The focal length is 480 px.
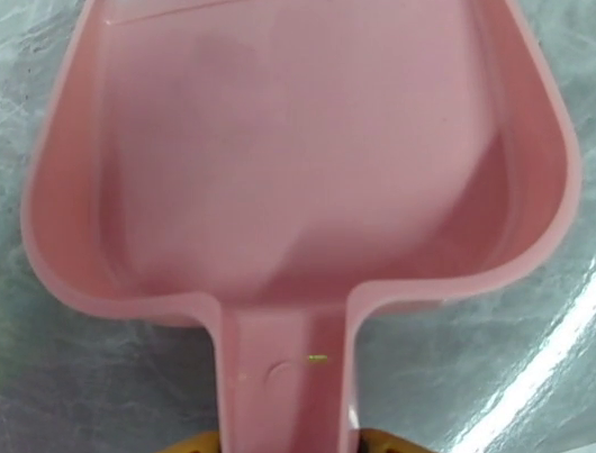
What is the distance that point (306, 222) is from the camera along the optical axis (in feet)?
0.456

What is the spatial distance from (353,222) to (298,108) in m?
0.039

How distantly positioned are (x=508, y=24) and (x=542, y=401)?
0.401 feet

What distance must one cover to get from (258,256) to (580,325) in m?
0.108

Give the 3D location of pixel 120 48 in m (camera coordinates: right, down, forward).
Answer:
(-0.066, -0.066, 0.159)

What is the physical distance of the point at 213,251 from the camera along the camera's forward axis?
141mm

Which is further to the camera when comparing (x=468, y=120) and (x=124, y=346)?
(x=124, y=346)

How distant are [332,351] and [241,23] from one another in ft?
0.396

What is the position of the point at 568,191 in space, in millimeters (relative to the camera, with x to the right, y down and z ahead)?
(54, -7, 83)

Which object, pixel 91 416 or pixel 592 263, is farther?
pixel 91 416

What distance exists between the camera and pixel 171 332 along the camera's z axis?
0.156 meters

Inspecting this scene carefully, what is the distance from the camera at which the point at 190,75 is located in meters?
0.153

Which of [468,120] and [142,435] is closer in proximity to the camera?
[468,120]

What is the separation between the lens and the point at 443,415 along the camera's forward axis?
13.9 cm

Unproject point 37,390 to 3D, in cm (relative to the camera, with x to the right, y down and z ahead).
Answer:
(-10.8, 6.9, 16.6)

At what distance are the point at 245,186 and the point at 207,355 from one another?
0.058 meters

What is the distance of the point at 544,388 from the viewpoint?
133 mm

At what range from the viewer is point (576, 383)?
131mm

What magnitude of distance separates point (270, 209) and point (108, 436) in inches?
4.32

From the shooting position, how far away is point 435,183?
13.4cm

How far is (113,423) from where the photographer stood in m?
0.159
